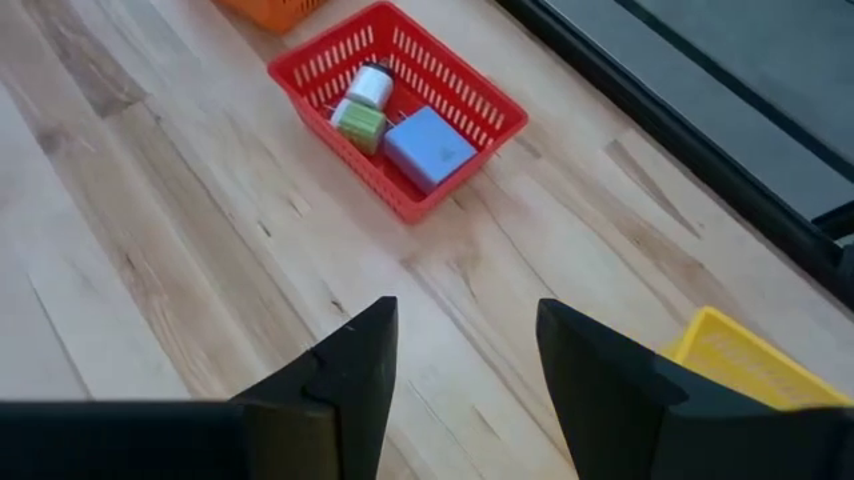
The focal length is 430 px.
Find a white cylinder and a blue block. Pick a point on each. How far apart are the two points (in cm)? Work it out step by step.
White cylinder: pixel (368, 92), depth ≈ 32.8 cm
Blue block: pixel (424, 147), depth ≈ 31.5 cm
Gap across the image ≈ 6.2 cm
Depth gap = 32.8 - 31.5 = 1.3 cm
Distance = √(gap across the image² + depth gap²) = √(6.2² + 1.3²) = 6.3 cm
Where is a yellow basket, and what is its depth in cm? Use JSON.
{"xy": [718, 351], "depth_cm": 26.6}
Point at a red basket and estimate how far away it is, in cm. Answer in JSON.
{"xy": [378, 35], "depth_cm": 34.5}
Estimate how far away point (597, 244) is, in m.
0.331
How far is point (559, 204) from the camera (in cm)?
34.2
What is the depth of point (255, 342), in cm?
27.7
